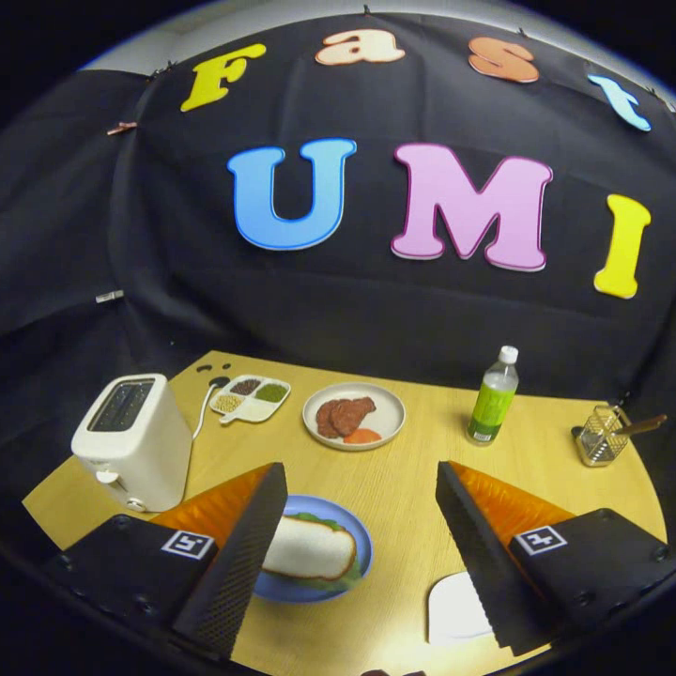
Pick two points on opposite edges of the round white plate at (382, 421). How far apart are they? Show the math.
True size: about 20.7 cm
Edges: (302, 416), (405, 416)
Size in pixels = 405 - 302 = 103 px
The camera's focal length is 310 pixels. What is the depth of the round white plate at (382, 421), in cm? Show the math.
Distance from the camera = focal length * true size / size in pixels = 310 * 20.7 / 103 = 62.3 cm
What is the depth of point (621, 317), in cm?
59.0
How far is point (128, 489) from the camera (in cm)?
28.4
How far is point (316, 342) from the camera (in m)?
0.822
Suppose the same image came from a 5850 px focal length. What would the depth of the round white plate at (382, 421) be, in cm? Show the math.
Distance from the camera = focal length * true size / size in pixels = 5850 * 20.7 / 103 = 1175.7 cm
